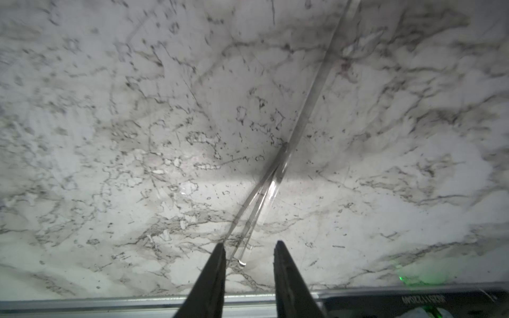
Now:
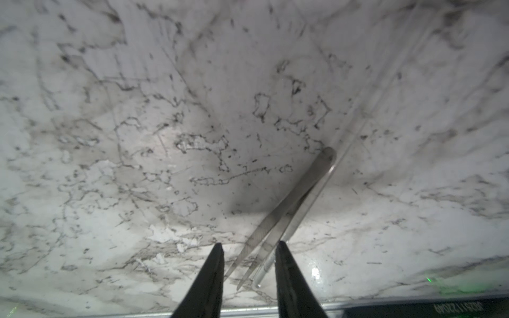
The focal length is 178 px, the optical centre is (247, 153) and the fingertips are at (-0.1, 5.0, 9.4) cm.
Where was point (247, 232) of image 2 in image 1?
[234, 212]
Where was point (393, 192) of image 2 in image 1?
[338, 179]
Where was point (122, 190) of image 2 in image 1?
[146, 172]
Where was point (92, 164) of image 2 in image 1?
[129, 151]
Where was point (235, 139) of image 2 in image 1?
[225, 136]
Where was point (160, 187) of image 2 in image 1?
[172, 170]
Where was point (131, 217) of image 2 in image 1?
[149, 194]
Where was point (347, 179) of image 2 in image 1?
[303, 167]
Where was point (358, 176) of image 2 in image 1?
[310, 165]
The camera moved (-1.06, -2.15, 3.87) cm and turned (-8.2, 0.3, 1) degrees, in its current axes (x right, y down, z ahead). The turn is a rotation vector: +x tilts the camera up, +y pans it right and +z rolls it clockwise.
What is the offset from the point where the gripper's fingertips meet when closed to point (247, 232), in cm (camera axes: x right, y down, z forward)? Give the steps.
Match in image 1: (234, 212)
Lens distortion: small
Without the rotation = (234, 212) rotated by (8.2, -0.3, -1) degrees = (234, 185)
Parallax in y = 185 - 232 = -47 px
Pixels from centre = 185 - 153 = 32 px
Depth = (focal length * move down - pixels from centre * move ahead) / parallax = (178 * (-2.15) - 32 * 3.87) / (-47) = (-382.7 - 123.84) / (-47) = -506.54 / (-47) = 10.8 cm
Right of the camera: about 0.0 cm
Down from the camera: about 4.6 cm
From the fingertips = (right, down, depth) - fingertips = (0.0, 4.6, 10.8) - (-0.1, 5.0, 9.4) = (0.1, -0.4, 1.4) cm
Between the fingers? maybe
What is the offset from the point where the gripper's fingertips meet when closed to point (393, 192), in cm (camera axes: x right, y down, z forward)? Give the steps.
Match in image 1: (338, 179)
Lens distortion: small
Without the rotation = (338, 179) rotated by (8.2, -0.3, -1) degrees = (336, 152)
Parallax in x = 336 - 393 = -57 px
Pixels from centre = 336 - 247 = 89 px
Depth = (focal length * move right - pixels from centre * move ahead) / parallax = (178 * (-1.06) - 89 * 3.87) / (-57) = (-188.68 - 344.43) / (-57) = -533.11 / (-57) = 9.4 cm
Right of the camera = (x - centre x) * depth / focal length = (393 - 247) * 9.4 / 178 = 7.7 cm
Down from the camera = (y - centre y) * depth / focal length = (192 - 153) * 9.4 / 178 = 2.1 cm
From the fingertips = (right, down, depth) - fingertips = (7.7, 2.1, 9.4) - (-0.1, 5.0, 9.4) = (7.8, -2.9, 0.0) cm
Between the fingers? no
